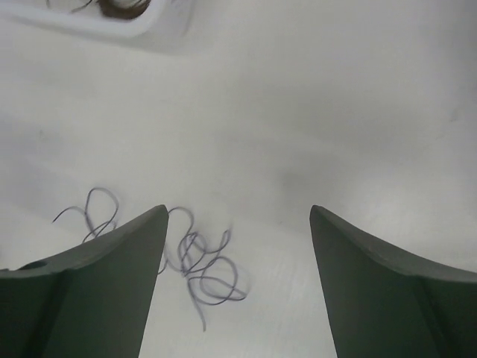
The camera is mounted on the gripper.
[request] My fingers vs the white perforated plastic basket at (88, 20): how far apart, left to right?
[reply] left: 183mm
[request] What is the remaining forward travel for the fingers to reach the white perforated plastic basket at (88, 20)?
[reply] 293mm
